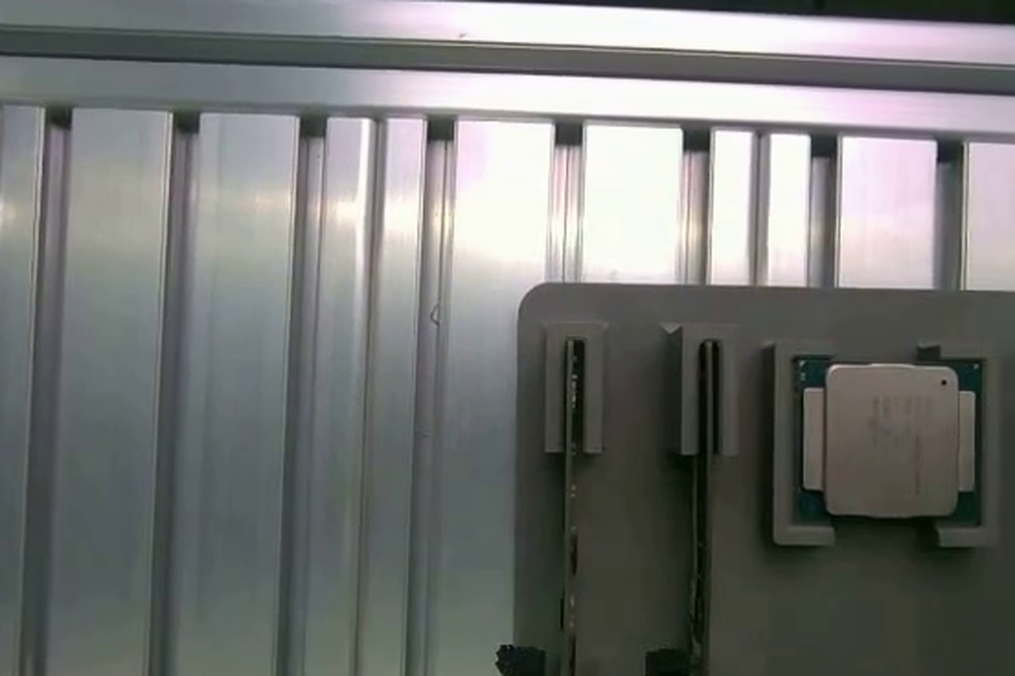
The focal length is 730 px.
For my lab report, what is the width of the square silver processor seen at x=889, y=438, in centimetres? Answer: 3.8 cm, roughly.
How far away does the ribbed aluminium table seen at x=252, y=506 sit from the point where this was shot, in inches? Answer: I'd estimate 8.7 in.
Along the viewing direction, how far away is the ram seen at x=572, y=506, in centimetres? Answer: The camera is 20.1 cm from the ram seen at x=572, y=506.
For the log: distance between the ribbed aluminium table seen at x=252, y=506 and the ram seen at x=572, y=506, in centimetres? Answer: approx 10.0 cm
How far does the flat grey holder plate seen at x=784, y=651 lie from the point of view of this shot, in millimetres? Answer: Depth: 213 mm.
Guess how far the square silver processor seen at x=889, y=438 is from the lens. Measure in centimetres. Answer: Looks like 20.2 cm.
